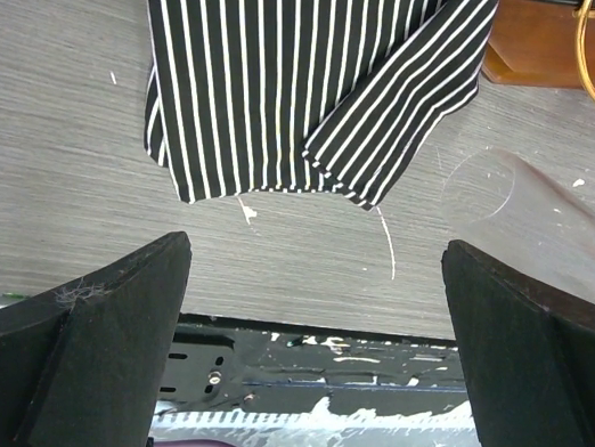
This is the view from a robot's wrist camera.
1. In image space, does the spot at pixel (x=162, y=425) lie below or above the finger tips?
below
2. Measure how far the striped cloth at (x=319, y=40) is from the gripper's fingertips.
14.1 centimeters
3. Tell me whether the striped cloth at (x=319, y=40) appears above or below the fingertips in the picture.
above
